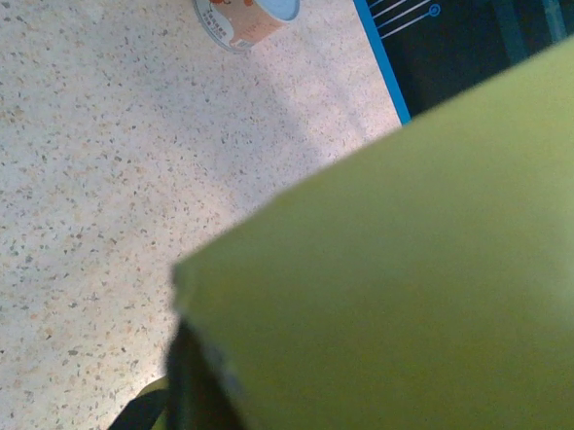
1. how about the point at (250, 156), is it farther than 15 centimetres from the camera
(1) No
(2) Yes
(2) Yes
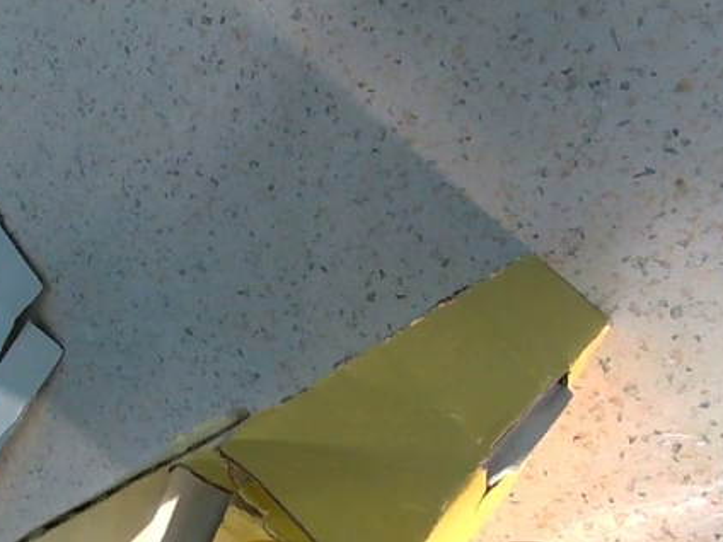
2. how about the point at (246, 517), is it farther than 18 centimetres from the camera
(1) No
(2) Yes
(1) No
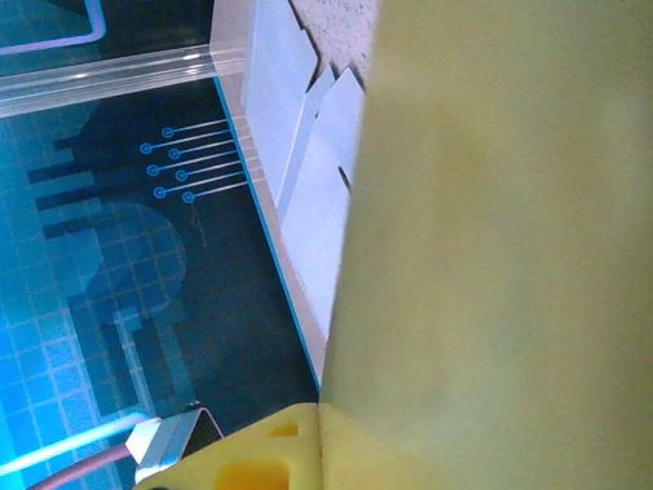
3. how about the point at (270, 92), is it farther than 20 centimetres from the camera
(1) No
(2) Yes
(2) Yes
